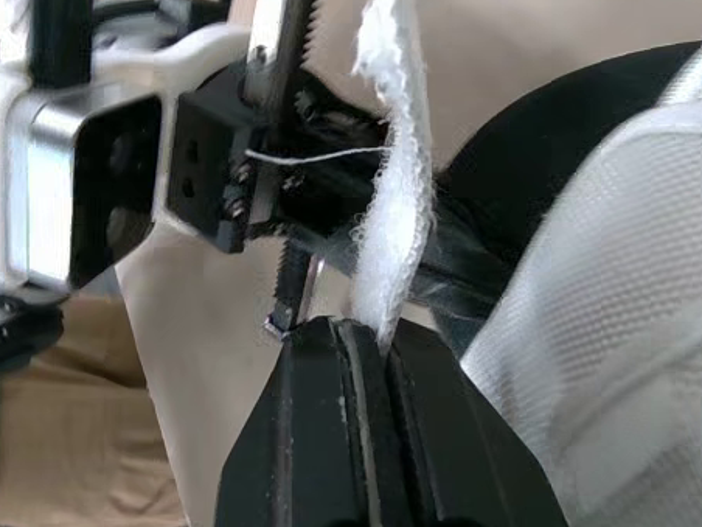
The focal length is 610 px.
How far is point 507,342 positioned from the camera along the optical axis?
0.116 m

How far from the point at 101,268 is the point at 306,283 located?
62mm

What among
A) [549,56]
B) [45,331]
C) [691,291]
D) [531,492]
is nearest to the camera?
[531,492]

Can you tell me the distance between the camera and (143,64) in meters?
0.153

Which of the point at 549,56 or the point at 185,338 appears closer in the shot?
the point at 549,56

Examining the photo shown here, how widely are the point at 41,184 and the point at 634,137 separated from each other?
0.370 feet

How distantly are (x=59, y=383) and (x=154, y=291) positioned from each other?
20.59 inches

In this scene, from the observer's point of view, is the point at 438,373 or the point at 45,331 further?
the point at 45,331

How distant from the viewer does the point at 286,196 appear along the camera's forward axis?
0.533 ft

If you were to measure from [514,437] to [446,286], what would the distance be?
68 mm

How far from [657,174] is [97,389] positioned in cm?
81.7

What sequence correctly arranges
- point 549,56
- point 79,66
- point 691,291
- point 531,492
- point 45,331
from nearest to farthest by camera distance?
point 531,492, point 691,291, point 79,66, point 549,56, point 45,331

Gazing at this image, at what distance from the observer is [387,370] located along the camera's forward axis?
2.92 inches

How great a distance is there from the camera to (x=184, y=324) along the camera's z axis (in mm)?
326

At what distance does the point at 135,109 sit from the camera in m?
0.138

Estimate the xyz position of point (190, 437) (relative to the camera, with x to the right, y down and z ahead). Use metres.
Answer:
(-0.081, 0.088, 0.302)

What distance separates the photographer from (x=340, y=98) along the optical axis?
18.0 centimetres

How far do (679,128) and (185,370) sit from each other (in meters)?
0.267

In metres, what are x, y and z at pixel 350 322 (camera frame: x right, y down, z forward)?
(0.000, 0.008, 0.081)

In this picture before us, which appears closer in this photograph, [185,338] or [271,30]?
[271,30]

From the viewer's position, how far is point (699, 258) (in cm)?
9.2

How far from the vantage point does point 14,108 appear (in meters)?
0.117

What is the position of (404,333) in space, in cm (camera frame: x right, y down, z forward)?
(0.7, 0.9, 8.0)
